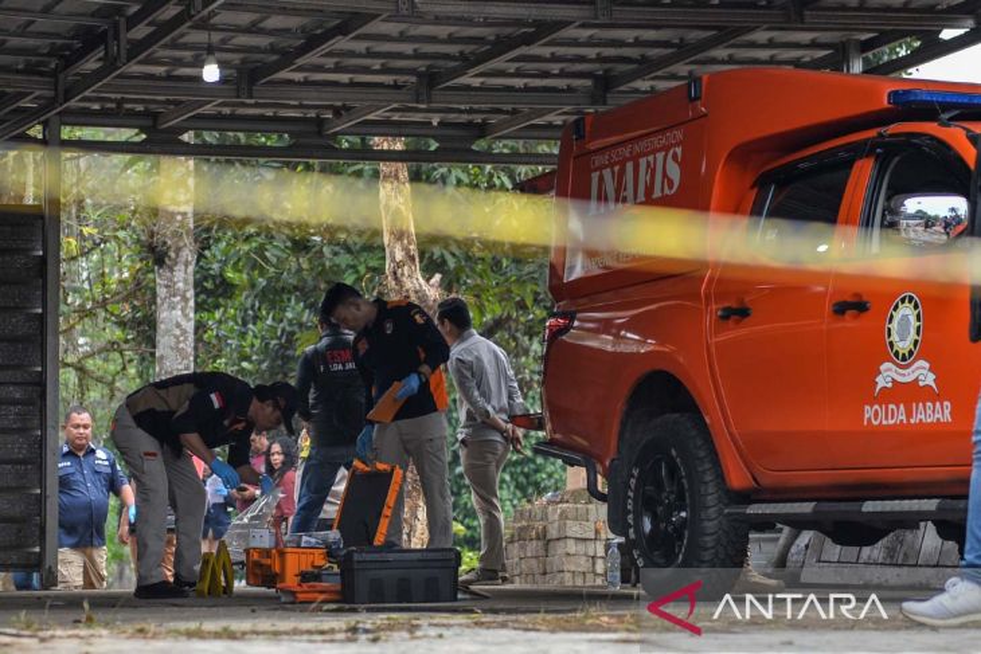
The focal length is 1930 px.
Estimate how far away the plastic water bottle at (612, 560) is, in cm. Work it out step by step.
Endpoints: (612, 539), (613, 589)
Physical size ≈ 33.8 cm
Size in pixels = √((613 − 612)² + (589 − 539)²) = 50 px
Distance from the camera = focal length × physical size / size in pixels = 1930 × 33.8 / 50 = 1304.7 cm
